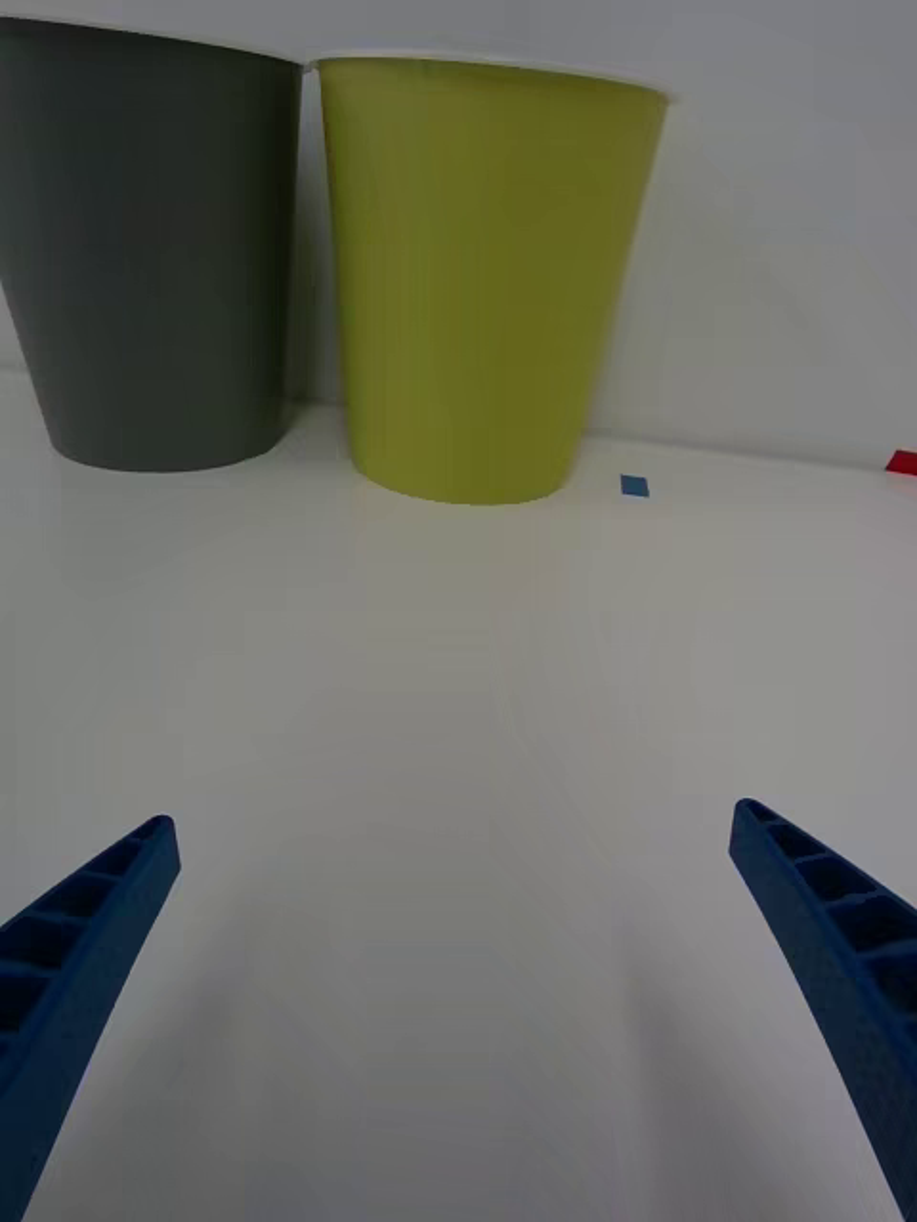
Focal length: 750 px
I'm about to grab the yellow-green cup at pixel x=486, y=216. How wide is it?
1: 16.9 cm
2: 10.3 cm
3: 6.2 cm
1

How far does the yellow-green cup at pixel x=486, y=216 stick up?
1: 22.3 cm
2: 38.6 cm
1

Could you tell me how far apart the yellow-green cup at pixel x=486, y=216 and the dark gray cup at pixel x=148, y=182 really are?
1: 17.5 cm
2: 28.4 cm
1

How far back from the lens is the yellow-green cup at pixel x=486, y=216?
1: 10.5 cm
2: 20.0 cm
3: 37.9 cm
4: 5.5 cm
3

